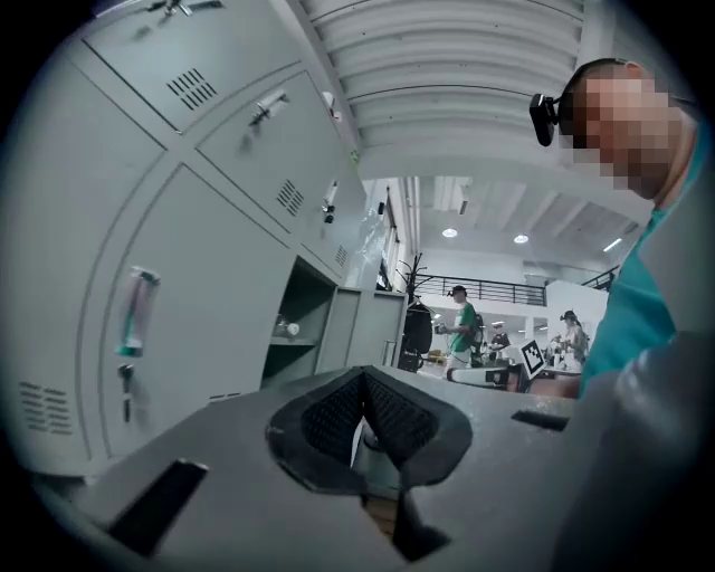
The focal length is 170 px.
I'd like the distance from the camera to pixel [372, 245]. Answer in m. 1.023 m.
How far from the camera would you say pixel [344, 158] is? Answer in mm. 532 mm.
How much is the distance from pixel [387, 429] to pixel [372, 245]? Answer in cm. 100.1 cm.
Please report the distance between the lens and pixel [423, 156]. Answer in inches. 46.4 in.
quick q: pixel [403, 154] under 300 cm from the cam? Yes.
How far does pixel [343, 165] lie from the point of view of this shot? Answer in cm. 53.2 cm.
